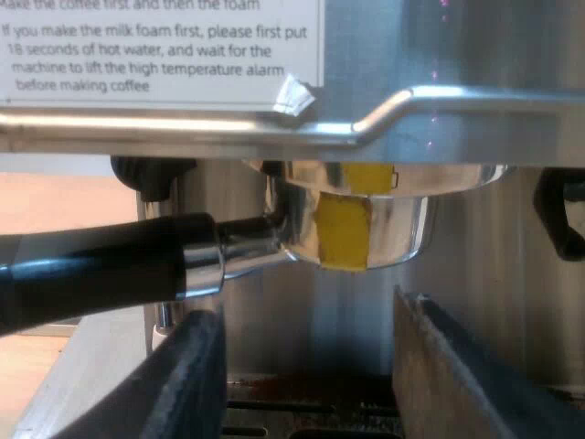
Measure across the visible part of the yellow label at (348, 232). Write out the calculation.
True size ≈ 1.6 cm
Opposite edges: (317, 230), (369, 234)
Size in pixels = √((369 - 317)² + (234 - 230)²) = 52 px
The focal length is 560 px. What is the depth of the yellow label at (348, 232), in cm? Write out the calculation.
Distance = focal length · true size / size in pixels = 560 · 1.6 / 52 = 17.2 cm
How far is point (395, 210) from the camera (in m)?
0.170
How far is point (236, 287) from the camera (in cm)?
28.1
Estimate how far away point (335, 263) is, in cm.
18.1
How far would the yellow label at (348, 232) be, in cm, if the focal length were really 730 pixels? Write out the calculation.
Distance = focal length · true size / size in pixels = 730 · 1.6 / 52 = 22.5 cm
